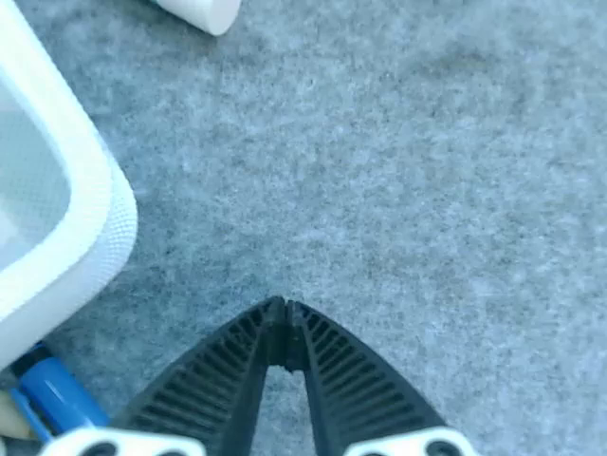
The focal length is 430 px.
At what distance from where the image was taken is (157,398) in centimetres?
8.7

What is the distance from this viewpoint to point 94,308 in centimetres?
14.0

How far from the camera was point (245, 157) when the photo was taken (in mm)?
146

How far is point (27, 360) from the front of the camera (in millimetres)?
125

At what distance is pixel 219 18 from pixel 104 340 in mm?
112

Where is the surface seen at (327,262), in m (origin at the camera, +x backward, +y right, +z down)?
(-0.141, 0.004, 0.011)

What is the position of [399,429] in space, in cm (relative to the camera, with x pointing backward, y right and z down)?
(-8.1, 1.6, 3.8)

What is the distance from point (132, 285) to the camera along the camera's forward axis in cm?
14.0

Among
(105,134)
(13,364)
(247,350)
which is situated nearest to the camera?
(247,350)

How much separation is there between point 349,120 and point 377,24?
37 mm

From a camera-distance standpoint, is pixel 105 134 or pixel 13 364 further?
pixel 105 134

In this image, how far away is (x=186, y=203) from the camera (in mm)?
144

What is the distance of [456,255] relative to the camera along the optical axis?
0.14 metres

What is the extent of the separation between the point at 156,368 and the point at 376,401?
0.08m

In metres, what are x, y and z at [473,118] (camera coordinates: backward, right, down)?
(-0.147, 0.054, -0.038)

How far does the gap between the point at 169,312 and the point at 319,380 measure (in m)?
0.07

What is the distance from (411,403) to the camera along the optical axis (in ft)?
0.29

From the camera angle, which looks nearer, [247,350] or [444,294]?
[247,350]

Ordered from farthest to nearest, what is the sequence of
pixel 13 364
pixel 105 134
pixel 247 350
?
pixel 105 134 > pixel 13 364 > pixel 247 350

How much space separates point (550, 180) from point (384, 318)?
7.2 cm

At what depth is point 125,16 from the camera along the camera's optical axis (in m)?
0.15

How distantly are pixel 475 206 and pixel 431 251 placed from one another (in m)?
0.02
